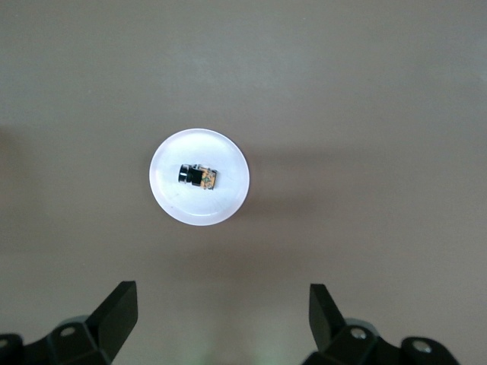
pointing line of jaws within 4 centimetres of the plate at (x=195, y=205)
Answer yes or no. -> no
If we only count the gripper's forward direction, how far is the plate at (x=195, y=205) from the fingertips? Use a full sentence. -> Counting only the direction the gripper points, the plate at (x=195, y=205) is ahead of the jaw tips by 40.7 centimetres.
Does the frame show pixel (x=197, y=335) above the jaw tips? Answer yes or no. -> No.
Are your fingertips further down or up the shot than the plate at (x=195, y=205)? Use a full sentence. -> The fingertips are further down in the shot.
